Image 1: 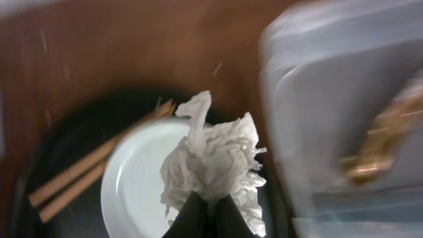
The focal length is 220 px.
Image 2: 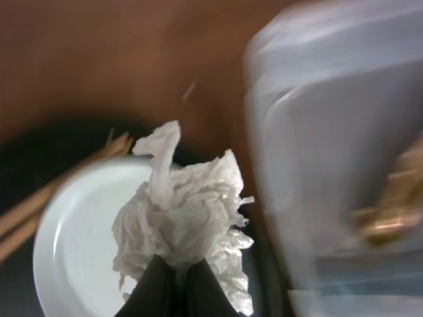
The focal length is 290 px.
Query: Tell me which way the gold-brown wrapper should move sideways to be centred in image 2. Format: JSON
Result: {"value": "left"}
